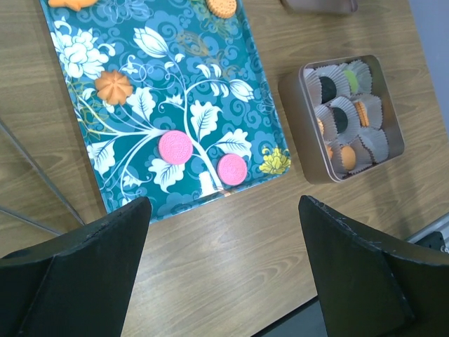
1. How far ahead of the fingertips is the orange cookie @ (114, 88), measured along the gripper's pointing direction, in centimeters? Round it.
20 cm.
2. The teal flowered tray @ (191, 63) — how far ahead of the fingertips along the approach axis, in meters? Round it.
Estimated 0.27 m.
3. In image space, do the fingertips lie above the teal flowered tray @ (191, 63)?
No.
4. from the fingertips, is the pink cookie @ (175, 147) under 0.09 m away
no
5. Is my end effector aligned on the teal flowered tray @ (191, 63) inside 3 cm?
no
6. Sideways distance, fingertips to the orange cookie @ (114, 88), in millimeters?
130 mm to the left, roughly.
